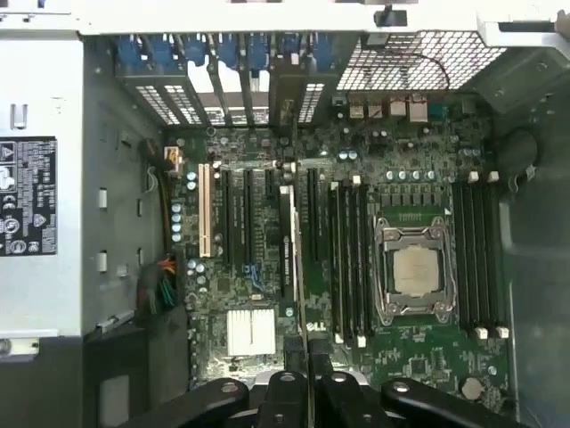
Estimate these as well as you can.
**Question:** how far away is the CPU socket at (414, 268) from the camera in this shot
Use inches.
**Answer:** 13.2 inches.

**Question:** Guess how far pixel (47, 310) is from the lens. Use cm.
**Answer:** 18.5 centimetres.

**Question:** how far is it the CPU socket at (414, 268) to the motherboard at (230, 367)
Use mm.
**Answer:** 197 millimetres.

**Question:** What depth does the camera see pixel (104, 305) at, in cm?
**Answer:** 21.3 centimetres.

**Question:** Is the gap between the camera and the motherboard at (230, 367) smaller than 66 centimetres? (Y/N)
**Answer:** Y.

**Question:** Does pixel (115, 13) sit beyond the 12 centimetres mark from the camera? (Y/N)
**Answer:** Y.

